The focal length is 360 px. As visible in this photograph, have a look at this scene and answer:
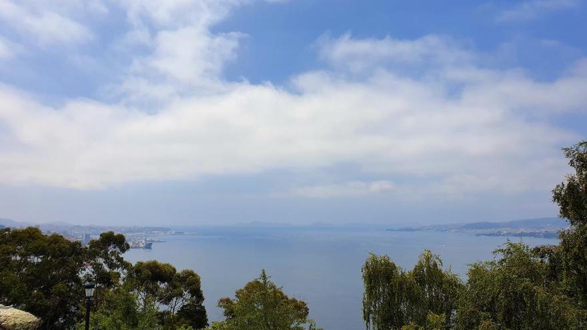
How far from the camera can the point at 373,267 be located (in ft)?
64.6

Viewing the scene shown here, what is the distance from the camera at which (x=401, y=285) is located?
18828 millimetres

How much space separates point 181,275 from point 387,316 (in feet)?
61.4

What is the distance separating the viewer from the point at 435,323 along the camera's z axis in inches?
570

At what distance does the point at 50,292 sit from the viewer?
87.5 ft

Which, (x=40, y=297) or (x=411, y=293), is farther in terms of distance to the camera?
(x=40, y=297)

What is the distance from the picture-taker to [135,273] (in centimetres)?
2989

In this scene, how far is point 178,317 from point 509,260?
82.8 ft

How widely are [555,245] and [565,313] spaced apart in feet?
17.8

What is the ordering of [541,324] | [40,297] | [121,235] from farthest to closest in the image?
[121,235] > [40,297] > [541,324]

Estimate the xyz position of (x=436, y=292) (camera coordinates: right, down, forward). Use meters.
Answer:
(7.34, 6.54, 18.61)

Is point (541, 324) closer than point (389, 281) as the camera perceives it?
Yes

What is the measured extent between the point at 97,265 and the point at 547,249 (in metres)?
30.2

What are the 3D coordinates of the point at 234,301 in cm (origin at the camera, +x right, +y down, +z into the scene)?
(-519, 1203, 3191)

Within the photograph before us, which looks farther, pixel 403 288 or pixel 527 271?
pixel 403 288

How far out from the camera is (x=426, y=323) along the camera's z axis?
17.6 metres

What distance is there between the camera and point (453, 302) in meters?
17.4

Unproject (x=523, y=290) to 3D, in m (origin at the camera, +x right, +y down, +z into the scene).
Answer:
(8.33, 4.53, 13.11)

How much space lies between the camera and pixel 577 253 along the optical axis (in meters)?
13.1

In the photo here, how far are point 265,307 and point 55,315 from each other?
22.0m

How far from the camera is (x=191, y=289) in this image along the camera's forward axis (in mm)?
30266

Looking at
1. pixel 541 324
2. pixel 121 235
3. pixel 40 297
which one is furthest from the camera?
pixel 121 235

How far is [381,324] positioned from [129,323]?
12.2 m
